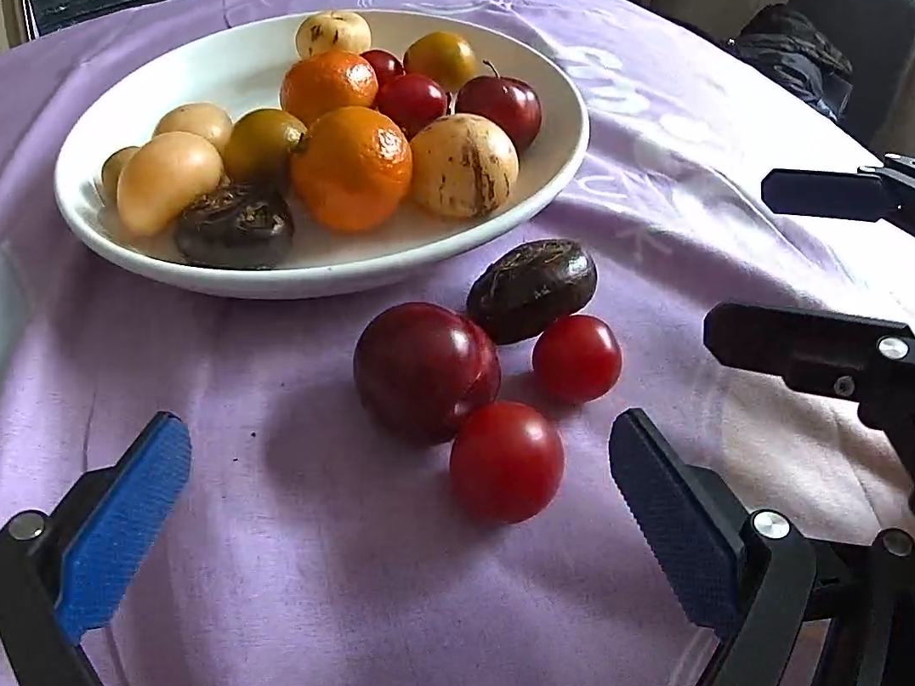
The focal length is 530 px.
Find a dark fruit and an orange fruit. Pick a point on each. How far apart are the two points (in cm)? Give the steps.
Dark fruit: pixel (542, 281), depth ~ 15.3 cm
Orange fruit: pixel (354, 162), depth ~ 17.9 cm
Gap across the image ~ 7.1 cm
Depth gap = 17.9 - 15.3 = 2.6 cm
Straight-line distance = sqrt(gap across the image**2 + depth gap**2) = sqrt(7.1**2 + 2.6**2) = 7.6 cm
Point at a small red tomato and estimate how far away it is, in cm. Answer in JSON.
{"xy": [505, 454], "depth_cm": 12.0}
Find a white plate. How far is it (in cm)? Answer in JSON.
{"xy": [235, 70], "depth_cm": 30.8}
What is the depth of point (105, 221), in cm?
19.5
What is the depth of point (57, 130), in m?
0.306
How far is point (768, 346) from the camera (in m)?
0.100
